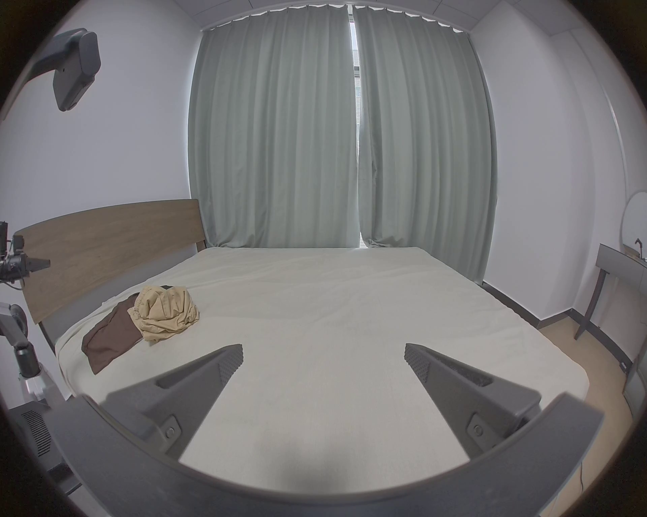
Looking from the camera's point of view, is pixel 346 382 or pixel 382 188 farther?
pixel 382 188

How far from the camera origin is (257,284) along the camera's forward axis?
802mm

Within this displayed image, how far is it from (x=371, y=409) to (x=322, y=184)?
4.459 feet

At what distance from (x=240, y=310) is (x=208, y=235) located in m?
1.212

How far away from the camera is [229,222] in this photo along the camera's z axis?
1.430 metres

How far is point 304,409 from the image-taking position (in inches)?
10.71

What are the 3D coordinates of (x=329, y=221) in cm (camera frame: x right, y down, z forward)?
(5.5, -31.0, 141.8)

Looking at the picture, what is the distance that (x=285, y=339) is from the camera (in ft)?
1.520

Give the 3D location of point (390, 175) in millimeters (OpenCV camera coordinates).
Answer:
(522, -648, 1222)

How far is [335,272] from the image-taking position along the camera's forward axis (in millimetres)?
942

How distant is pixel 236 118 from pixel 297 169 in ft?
2.393

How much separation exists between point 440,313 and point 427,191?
1.134 metres

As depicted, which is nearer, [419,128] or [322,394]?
[322,394]

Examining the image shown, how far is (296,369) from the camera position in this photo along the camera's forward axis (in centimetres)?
36.8

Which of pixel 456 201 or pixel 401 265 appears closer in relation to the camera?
pixel 401 265

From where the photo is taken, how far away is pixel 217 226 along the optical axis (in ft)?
4.708

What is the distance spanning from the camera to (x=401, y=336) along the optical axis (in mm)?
452

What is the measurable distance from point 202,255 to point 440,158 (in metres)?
2.146

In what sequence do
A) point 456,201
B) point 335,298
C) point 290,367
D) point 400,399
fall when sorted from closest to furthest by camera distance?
point 400,399, point 290,367, point 335,298, point 456,201

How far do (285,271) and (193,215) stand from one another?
109.9cm

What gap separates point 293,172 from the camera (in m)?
1.299

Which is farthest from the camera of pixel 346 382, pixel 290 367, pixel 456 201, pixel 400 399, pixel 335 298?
pixel 456 201

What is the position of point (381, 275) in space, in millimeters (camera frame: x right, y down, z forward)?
(304, 87, 876)
